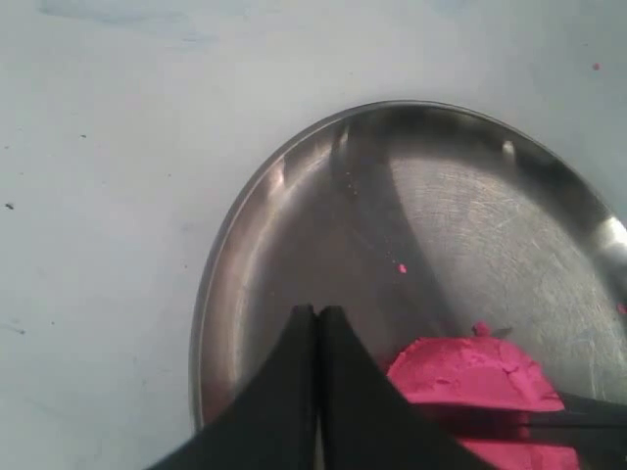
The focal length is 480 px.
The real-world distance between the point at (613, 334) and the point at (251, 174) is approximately 8.2in.
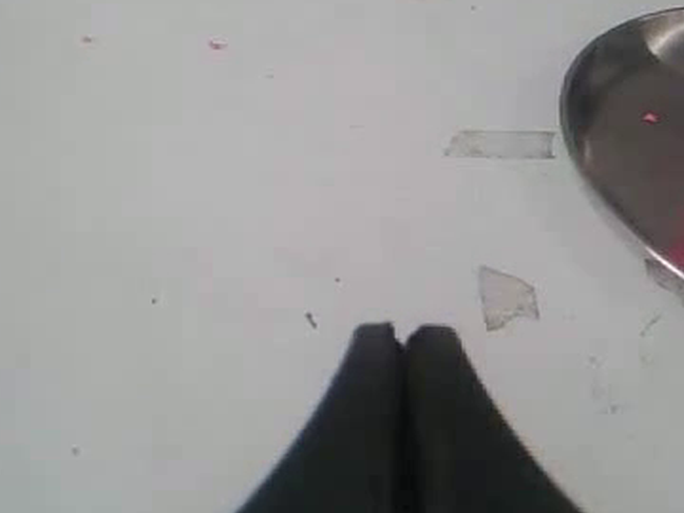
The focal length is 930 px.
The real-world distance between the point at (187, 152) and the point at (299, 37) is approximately 4.6in.
